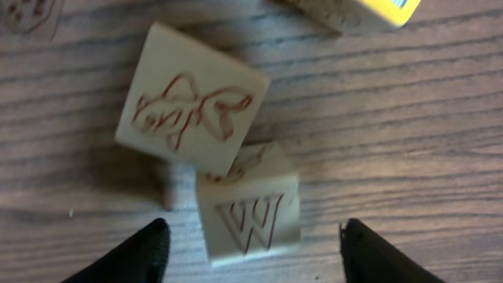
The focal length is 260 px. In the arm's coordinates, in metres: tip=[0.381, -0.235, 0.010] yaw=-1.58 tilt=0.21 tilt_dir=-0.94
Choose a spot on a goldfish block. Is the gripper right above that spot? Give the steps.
Goldfish block: pixel (196, 94)
Spot straight below the gripper: (249, 232)
Offset right in the picture ≈ -0.015 m
Offset up in the picture ≈ 0.054 m
Picture right, in the arm's axes = (cos(yaw), sin(yaw)) = (cos(-1.58), sin(-1.58)) = (-0.009, -1.000)
Picture up, in the arm's axes = (-sin(yaw), cos(yaw)) = (1.000, -0.009)
Move = offset right × picture right + offset up × picture up = -0.015 × (-0.009, -1.000) + 0.054 × (1.000, -0.009) = (0.054, 0.015) m
Goal = tip + move = (0.381, -0.235) + (0.054, 0.015) = (0.435, -0.220) m
Distance to move = √(0.054² + 0.015²) = 0.056 m
Lined up (within 0.02 m)? 0.056 ≥ 0.02, so no
